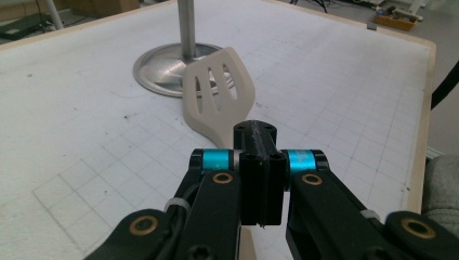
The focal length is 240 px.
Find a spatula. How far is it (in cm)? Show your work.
Location: (214, 112)
Opposite edges: (184, 118), (253, 85)
Apparent size = √((253 − 184)² + (118 − 85)²) = 76 px
True size ≈ 7.9 cm
Distance = focal length × true size ÷ apparent size = 240 × 7.9 ÷ 76 = 24.9 cm
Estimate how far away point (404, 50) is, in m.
0.43
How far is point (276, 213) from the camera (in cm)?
7.4
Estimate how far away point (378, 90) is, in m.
0.32
